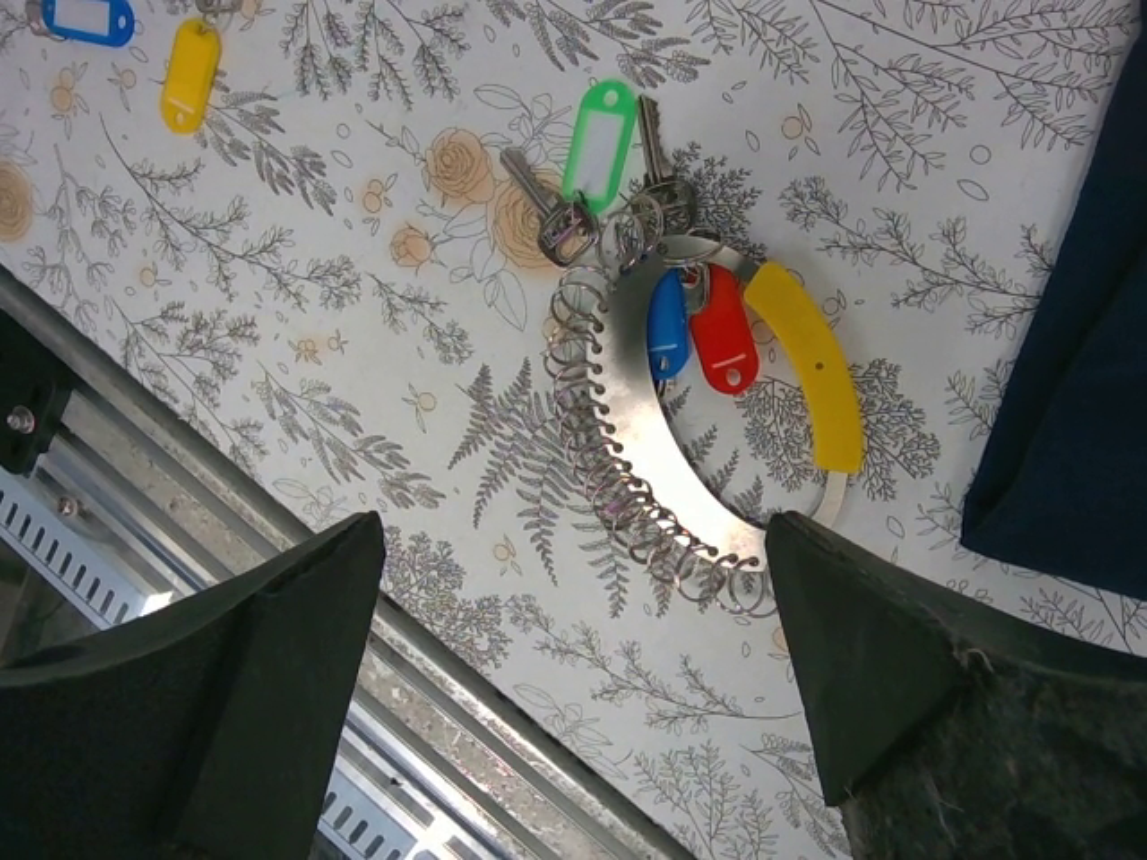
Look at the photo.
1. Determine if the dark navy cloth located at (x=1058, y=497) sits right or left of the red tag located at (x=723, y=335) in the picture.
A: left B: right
B
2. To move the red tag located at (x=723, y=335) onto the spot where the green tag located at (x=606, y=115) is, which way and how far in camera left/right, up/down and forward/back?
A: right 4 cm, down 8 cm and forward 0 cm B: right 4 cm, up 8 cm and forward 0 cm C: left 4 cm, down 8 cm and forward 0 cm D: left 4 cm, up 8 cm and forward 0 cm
D
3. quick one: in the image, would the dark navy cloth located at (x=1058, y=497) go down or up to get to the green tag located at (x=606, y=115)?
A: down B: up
B
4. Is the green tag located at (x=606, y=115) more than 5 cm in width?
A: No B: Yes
A
